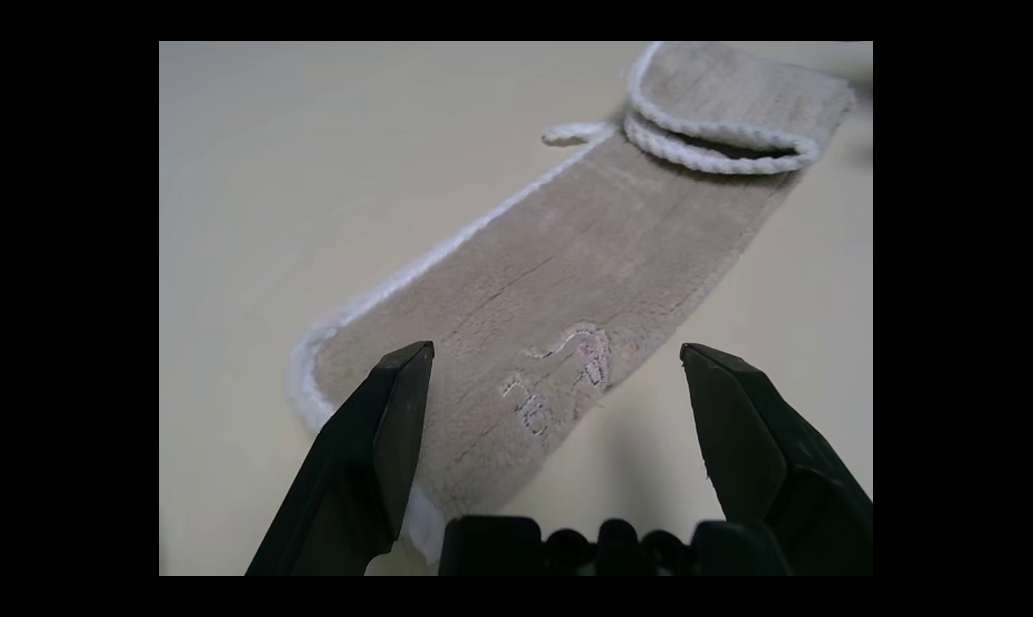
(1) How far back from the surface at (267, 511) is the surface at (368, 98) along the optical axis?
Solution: 20.0 centimetres more distance.
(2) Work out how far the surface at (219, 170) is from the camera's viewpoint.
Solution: Depth: 29.3 centimetres.
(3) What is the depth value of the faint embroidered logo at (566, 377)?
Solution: I'd say 17.8 centimetres.
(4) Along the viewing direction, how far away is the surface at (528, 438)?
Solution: I'd estimate 16.5 centimetres.
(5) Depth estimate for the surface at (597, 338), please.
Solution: I'd estimate 18.8 centimetres.
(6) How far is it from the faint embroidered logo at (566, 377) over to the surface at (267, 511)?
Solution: Close to 11.9 centimetres.
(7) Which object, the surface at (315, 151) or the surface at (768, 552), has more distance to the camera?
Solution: The surface at (315, 151) sits farther back.
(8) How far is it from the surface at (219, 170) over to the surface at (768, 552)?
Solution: approx 35.6 centimetres
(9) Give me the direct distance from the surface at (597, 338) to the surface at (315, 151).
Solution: About 24.3 centimetres, straight-line.
